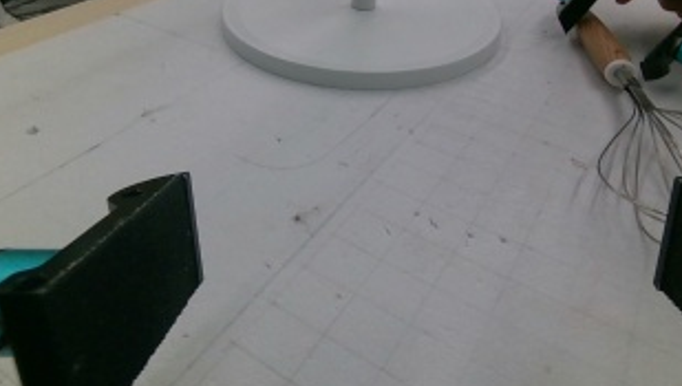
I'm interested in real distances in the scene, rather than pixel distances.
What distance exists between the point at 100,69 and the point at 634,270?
31.6 cm

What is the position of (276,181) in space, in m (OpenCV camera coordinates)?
(-0.030, -0.005, 0.231)

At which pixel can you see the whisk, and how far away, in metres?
[672,151], 0.250 metres

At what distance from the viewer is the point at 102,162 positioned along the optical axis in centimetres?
24.1

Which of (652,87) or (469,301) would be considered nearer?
(469,301)

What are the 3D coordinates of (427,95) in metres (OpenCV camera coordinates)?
(0.053, -0.059, 0.287)

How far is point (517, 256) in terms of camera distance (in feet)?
0.644

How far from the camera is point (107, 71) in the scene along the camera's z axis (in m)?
0.305

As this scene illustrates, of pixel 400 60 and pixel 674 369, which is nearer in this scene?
pixel 674 369

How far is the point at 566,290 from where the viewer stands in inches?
7.25

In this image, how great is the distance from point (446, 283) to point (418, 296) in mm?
13

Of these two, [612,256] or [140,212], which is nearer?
[140,212]

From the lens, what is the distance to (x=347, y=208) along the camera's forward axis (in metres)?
0.218

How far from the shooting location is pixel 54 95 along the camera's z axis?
28.5 cm

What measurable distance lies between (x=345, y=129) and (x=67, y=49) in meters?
0.204

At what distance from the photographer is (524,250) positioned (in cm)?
19.9

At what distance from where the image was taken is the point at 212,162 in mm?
242

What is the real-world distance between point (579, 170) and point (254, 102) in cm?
18.2
